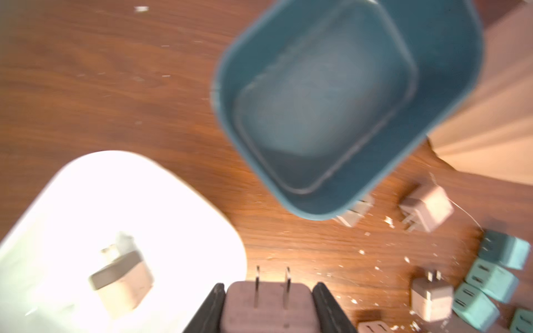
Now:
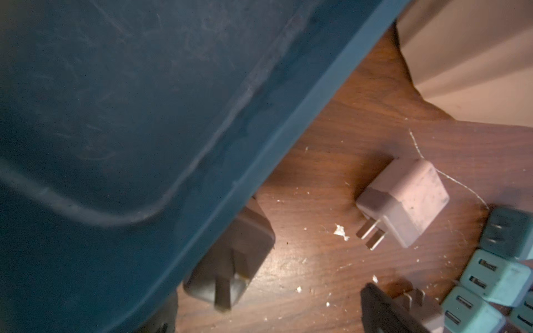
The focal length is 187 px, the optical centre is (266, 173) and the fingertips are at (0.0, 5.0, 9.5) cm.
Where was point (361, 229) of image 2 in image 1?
[401, 220]
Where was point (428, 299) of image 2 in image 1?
[442, 279]
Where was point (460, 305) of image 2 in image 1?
[465, 295]
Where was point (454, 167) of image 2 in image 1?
[457, 198]
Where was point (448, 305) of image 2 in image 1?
[457, 295]
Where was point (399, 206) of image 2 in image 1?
[425, 205]
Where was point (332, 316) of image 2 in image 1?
[378, 278]
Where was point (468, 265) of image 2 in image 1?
[470, 269]
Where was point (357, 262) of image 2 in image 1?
[396, 244]
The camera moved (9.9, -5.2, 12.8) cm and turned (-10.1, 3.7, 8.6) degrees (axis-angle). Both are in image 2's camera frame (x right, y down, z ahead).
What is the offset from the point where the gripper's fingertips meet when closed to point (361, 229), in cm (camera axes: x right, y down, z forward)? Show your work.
In image 1: (401, 220)
Lens distortion: small
Without the rotation = (401, 220) rotated by (10.1, -3.7, -8.6) degrees = (384, 167)
Shift in y = 167 - 229 = -62 px
Pixels from centre = 167 - 173 = -6 px
Depth = (focal length * move down - pixels from centre * move ahead) / shift = (187 * (-5.2) - (-6) * 12.8) / (-62) = (-972.4 - (-76.8)) / (-62) = -895.6 / (-62) = 14.4 cm
Right of the camera ≈ 7.4 cm
Down from the camera ≈ 4.1 cm
From the fingertips = (right, down, depth) - fingertips = (7.4, 4.1, 14.4) - (0.0, 5.0, 9.5) = (7.4, -0.9, 4.9) cm
Between the fingers? no
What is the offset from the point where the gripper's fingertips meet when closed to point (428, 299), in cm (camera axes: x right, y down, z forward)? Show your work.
In image 1: (442, 279)
Lens distortion: small
Without the rotation = (442, 279) rotated by (10.1, -3.7, -8.6) degrees = (420, 212)
Shift in y = 212 - 299 = -87 px
Pixels from centre = 212 - 173 = 39 px
Depth = (focal length * move down - pixels from centre * move ahead) / shift = (187 * (-5.2) - 39 * 12.8) / (-87) = (-972.4 - 499.2) / (-87) = -1471.6 / (-87) = 16.9 cm
Right of the camera ≈ 14.8 cm
Down from the camera ≈ 10.7 cm
From the fingertips = (right, down, depth) - fingertips = (14.8, 10.7, 16.9) - (0.0, 5.0, 9.5) = (14.8, 5.7, 7.4) cm
Between the fingers? no
